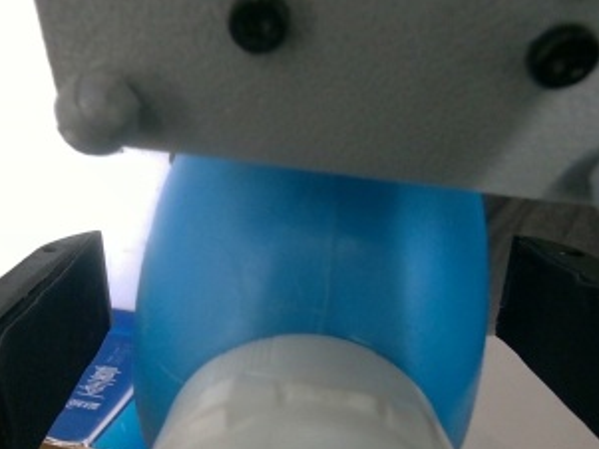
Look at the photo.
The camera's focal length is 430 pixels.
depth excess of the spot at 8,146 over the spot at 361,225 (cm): 28
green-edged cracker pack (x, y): can't see any green-edged cracker pack
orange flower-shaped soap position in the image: not in this picture
